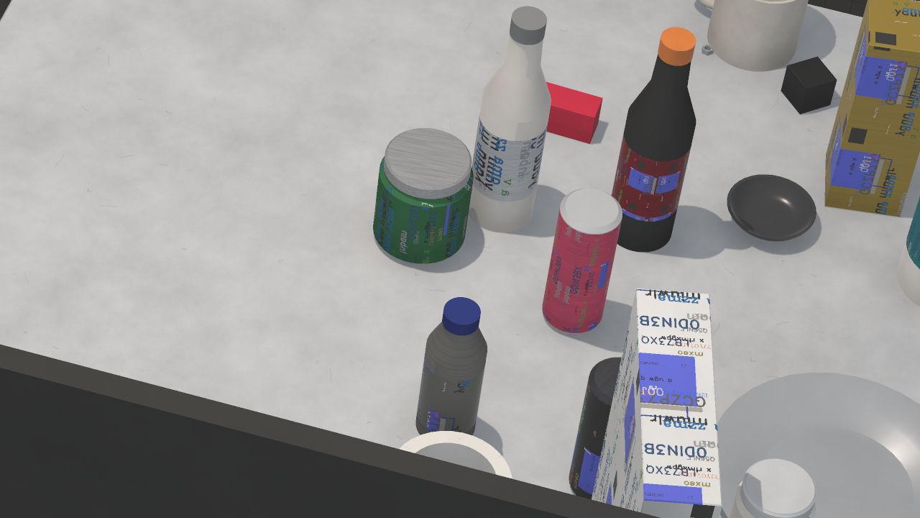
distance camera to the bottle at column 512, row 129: 8.1 feet
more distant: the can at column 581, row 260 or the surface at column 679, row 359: The can at column 581, row 260
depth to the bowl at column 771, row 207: 8.5 feet
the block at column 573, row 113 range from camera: 8.6 feet
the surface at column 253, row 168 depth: 8.5 feet
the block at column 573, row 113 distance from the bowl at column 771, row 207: 0.7 feet
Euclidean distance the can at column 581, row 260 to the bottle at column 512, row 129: 0.5 feet
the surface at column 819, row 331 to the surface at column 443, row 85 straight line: 1.4 feet
